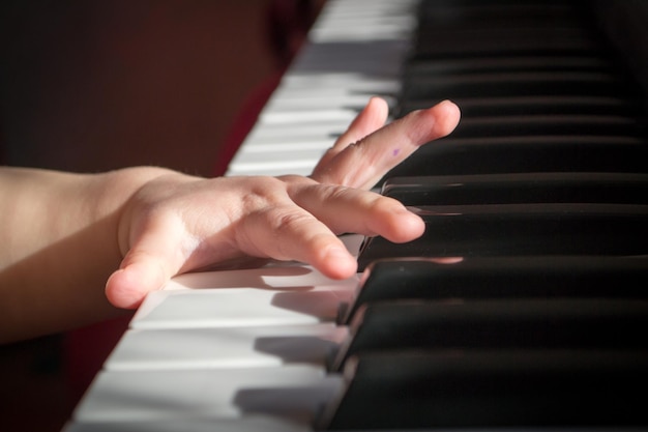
Input: Of the white piano key at pixel [208, 394] and the spot at pixel [457, 195], is the latter farther from the camera?
Output: yes
Input: How far is the spot at pixel [237, 323] from me, looking through this camera? Report lengths in cm. Digits only.
Output: 28
Input: Can you estimate how far the white piano key at pixel [208, 394] is from the spot at pixel [237, 323]? Report lengths in cm. Digits only.
Output: 3
Input: Between the spot at pixel [457, 195] and the spot at pixel [615, 263], what's the distance? Report lengths in cm. Digits only.
Output: 6
Input: Give me the depth of the spot at pixel [615, 263]. Report lengths in cm. Digits only.
Output: 28
Input: Less than 10 cm between the lens and the spot at pixel [254, 358]?
Output: no
